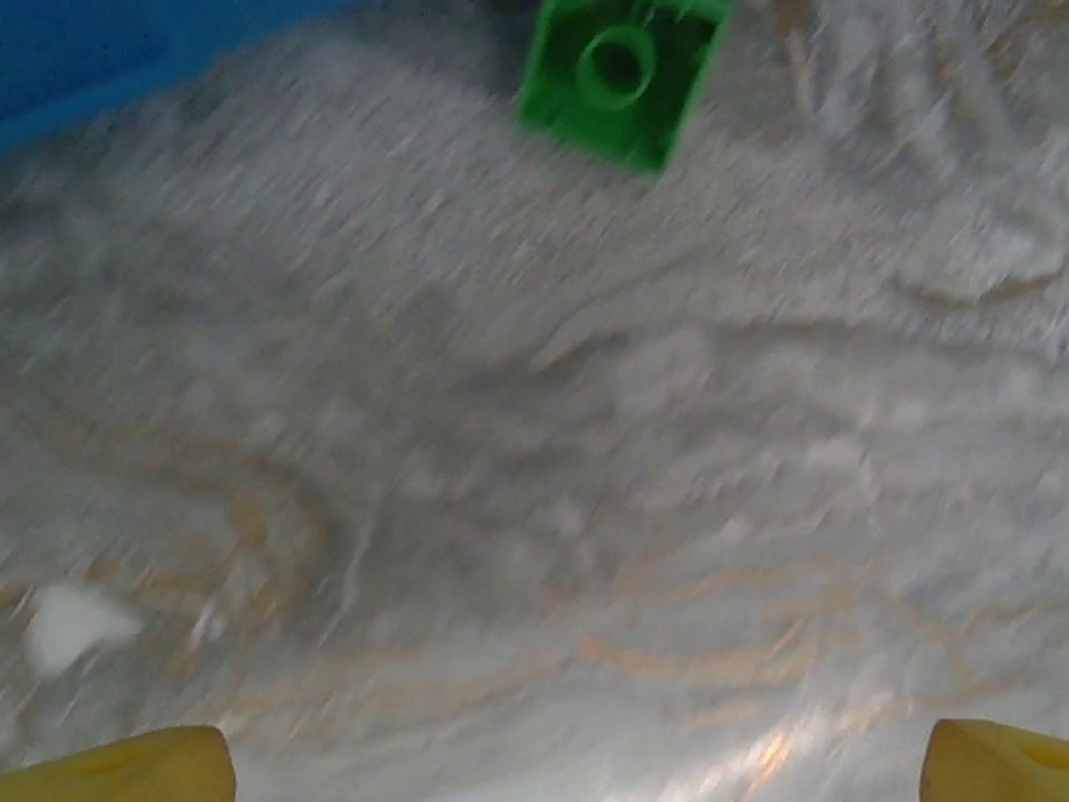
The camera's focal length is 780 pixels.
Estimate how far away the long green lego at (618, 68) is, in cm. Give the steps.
Real size ≈ 3.2 cm
Opposite edges: (533, 46), (698, 89)
Apparent size = √((698 - 533)² + (89 - 46)²) = 171 px
Depth = focal length · real size / apparent size = 780 · 3.2 / 171 = 14.6 cm
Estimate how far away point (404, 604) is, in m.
0.165
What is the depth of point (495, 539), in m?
0.165
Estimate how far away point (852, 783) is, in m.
0.174
